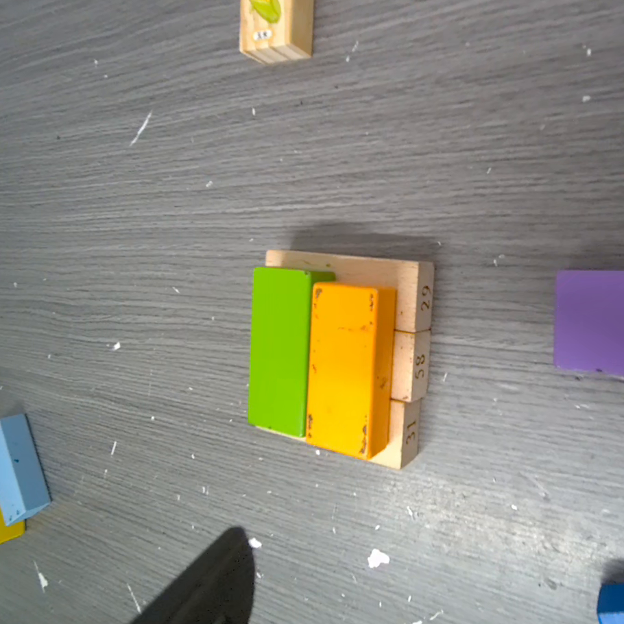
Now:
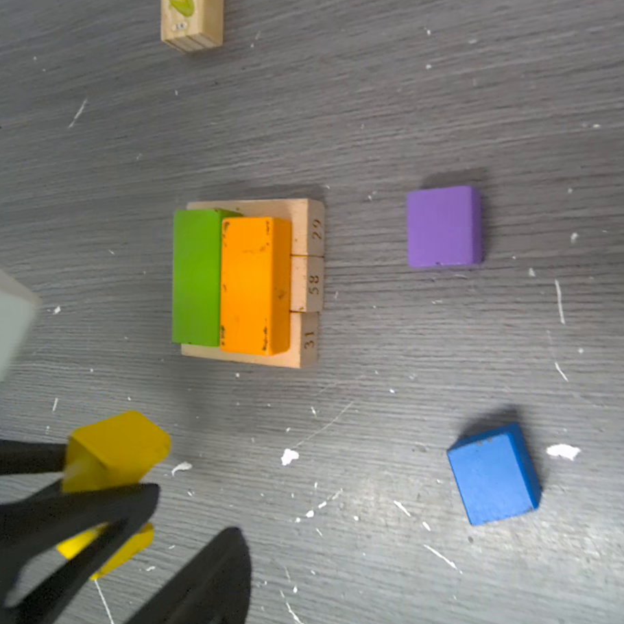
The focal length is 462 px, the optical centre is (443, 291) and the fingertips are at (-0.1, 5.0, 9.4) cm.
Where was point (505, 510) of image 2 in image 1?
out of view
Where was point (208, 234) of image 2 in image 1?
[294, 299]
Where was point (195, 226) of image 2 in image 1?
[279, 288]
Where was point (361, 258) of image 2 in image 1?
[480, 337]
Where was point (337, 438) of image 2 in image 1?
[439, 550]
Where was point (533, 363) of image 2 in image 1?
out of view
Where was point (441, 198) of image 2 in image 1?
[605, 283]
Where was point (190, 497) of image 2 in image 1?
[259, 579]
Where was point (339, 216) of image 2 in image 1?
[452, 280]
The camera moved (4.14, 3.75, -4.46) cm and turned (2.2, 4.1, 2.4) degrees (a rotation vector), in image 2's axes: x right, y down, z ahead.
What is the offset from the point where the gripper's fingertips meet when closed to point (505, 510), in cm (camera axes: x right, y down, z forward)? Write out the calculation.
Same point in image 1: out of view, so can't triangulate
Depth by eye ≈ 18.2 cm
Right of the camera ≈ 2.5 cm
Down from the camera ≈ 8.1 cm
Offset = (right, down, depth) - fingertips = (2.5, 8.1, 18.2) - (-0.1, 5.0, 9.4) = (2.6, 3.1, 8.8) cm
Would the fingertips close on that exact spot? no
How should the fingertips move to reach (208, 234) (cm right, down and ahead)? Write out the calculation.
Same point in image 1: (294, 299)
Lens distortion: small
With the camera's turn undone = (294, 299) rotated by (-2.2, -4.1, -2.4) degrees = (257, 324)
Parallax in y = 324 - 234 = 90 px
Pixels from centre = 324 - 291 = 33 px
Depth = (focal length * move down - pixels from centre * move ahead) / parallax = (462 * 3.75 - 33 * (-4.46)) / 90 = (1732.5 - (-147.18)) / 90 = 1879.68 / 90 = 20.9 cm
Right of the camera ≈ -10.6 cm
Down from the camera ≈ -2.4 cm
Offset = (right, down, depth) - fingertips = (-10.6, -2.4, 20.9) - (-0.1, 5.0, 9.4) = (-10.5, -7.4, 11.5) cm
Would the fingertips close on that exact spot? no
